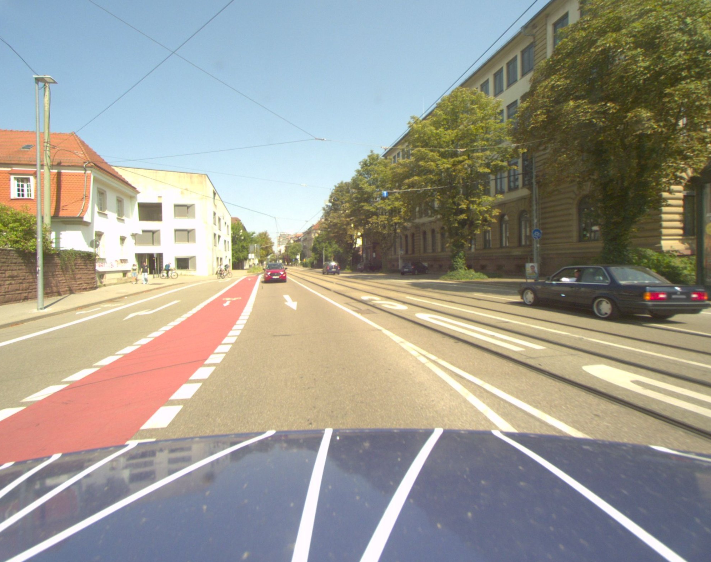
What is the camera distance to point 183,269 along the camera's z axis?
41.2 m

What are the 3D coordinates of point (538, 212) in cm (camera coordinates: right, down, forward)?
(1321, -505, 2469)

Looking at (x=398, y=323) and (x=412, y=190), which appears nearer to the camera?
(x=398, y=323)

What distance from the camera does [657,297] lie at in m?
7.30

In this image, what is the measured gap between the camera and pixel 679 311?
274 inches

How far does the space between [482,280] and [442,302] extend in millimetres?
13285

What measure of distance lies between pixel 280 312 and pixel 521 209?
78.8ft

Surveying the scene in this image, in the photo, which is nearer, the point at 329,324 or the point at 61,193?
the point at 329,324

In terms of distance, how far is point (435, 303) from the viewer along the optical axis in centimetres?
1257

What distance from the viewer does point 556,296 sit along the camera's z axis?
988 cm

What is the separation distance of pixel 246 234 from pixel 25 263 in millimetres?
63317

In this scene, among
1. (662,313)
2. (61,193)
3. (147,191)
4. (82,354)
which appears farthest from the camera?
(147,191)

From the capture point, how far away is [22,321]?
32.2ft

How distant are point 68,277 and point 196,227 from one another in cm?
2653

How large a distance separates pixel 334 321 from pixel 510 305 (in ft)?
21.8

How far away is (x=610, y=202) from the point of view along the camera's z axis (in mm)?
14680

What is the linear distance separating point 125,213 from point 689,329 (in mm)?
32498

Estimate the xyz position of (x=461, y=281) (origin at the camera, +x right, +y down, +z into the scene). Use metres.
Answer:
(7.61, -0.02, 24.41)

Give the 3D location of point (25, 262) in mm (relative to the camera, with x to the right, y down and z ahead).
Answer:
(-14693, -819, 13244)

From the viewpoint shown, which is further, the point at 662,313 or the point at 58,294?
the point at 58,294

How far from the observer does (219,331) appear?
816 centimetres

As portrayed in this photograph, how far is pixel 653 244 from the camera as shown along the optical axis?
1862cm

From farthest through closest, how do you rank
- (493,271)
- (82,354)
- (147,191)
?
(147,191)
(493,271)
(82,354)
